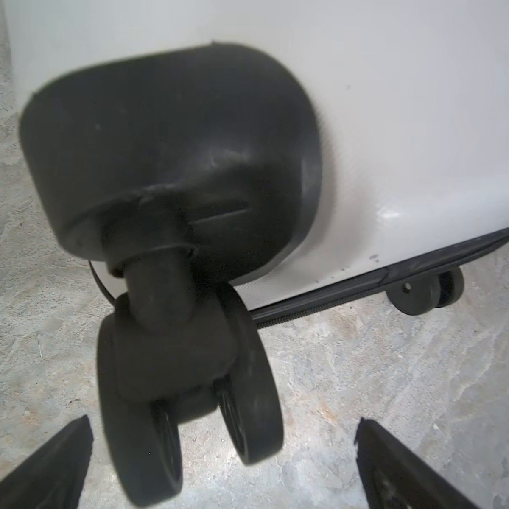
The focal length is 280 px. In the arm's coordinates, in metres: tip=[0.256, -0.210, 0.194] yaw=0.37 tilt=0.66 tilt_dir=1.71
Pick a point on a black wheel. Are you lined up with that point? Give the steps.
Black wheel: at (158, 463)
Spot straight below the gripper: (221, 434)
Error right in the image ≈ -0.020 m
Error up in the image ≈ 0.001 m
Image right, in the arm's axes = (cos(yaw), sin(yaw)) = (cos(0.37), sin(0.37)) = (0.932, 0.362)
Image up, in the arm's axes = (-sin(yaw), cos(yaw)) = (-0.362, 0.932)
Move = error right × image right + error up × image up = -0.020 × (0.932, 0.362) + 0.001 × (-0.362, 0.932) = (-0.019, -0.006) m
New position = tip + move = (0.256, -0.210) + (-0.019, -0.006) = (0.237, -0.216) m
Distance to move = √((-0.019)² + (-0.006)²) = 0.01992 m
Lined up (within 0.02 m)? 0.01992 < 0.02, so yes
